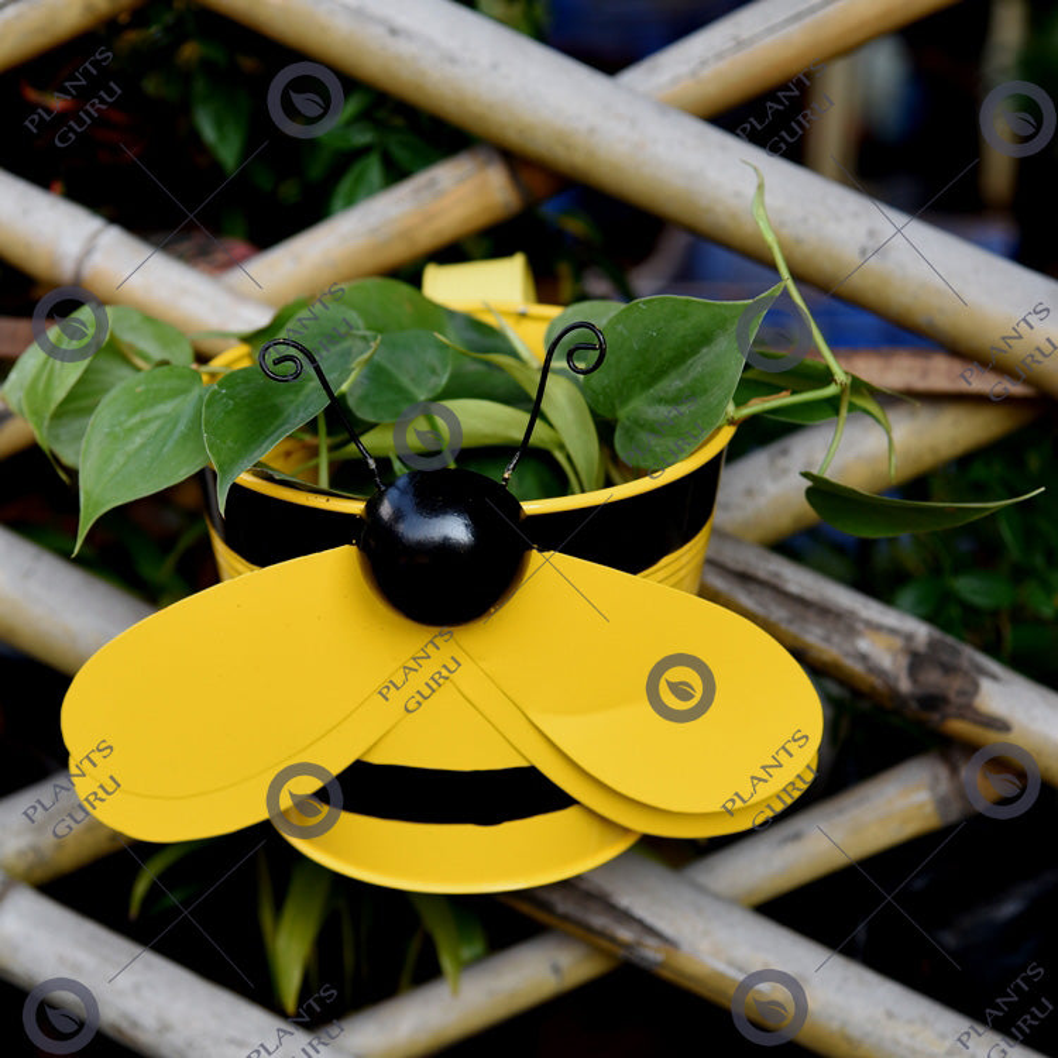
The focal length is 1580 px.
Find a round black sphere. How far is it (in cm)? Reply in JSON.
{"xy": [443, 545], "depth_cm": 45.9}
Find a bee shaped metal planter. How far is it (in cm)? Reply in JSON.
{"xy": [446, 696], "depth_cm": 50.5}
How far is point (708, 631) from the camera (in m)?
0.509
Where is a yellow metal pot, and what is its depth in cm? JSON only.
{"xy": [477, 768], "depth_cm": 51.8}
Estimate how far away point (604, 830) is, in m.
0.553
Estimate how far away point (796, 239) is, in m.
0.646
